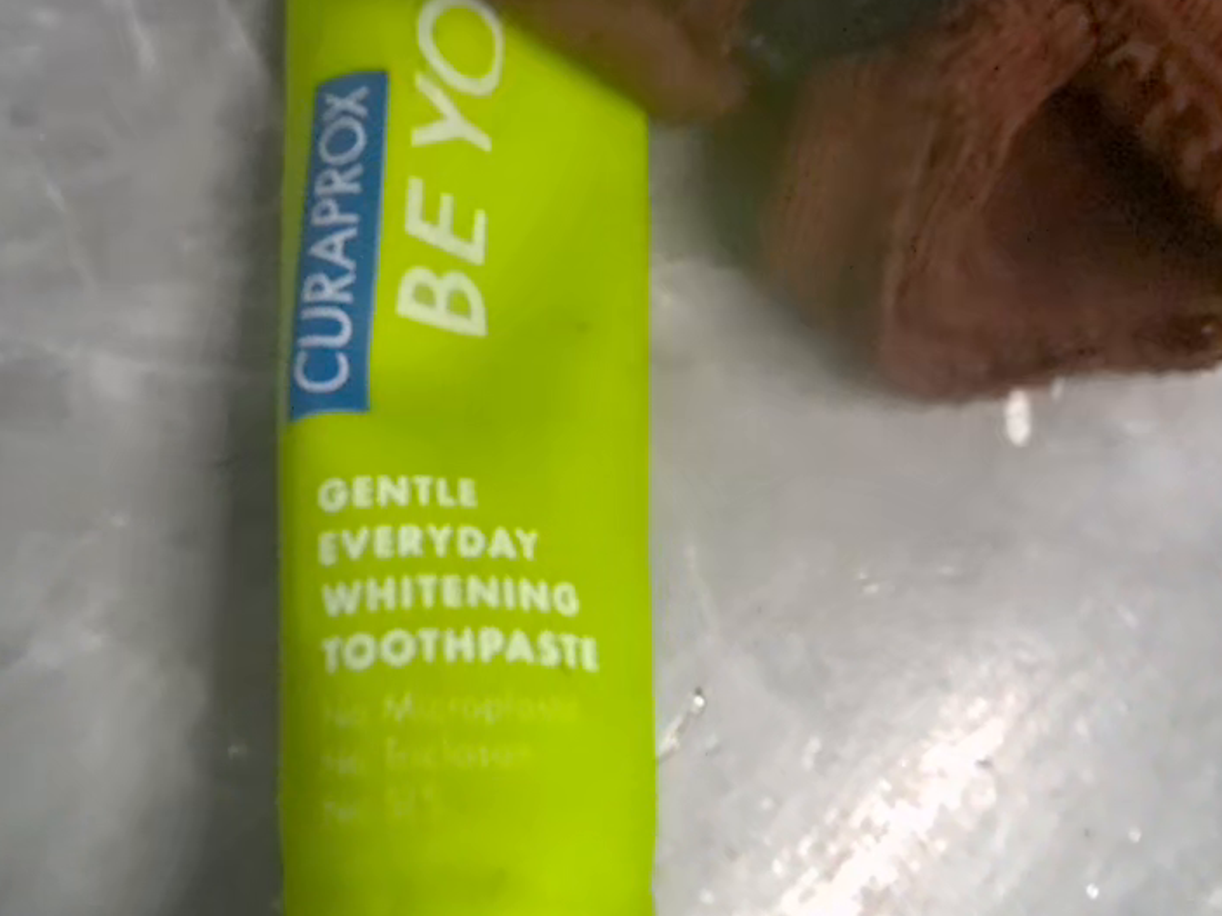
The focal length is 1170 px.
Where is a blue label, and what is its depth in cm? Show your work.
Position in the image: (345, 155)
Opposite edges: (326, 413), (350, 73)
Size in pixels = sqrt((350 - 326)^2 + (413 - 73)^2) = 341 px
Actual size: about 2.8 cm
Depth = focal length * actual size / size in pixels = 1170 * 2.8 / 341 = 9.6 cm
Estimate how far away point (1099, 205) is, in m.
0.123
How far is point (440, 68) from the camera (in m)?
0.101
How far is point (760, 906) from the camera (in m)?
0.115
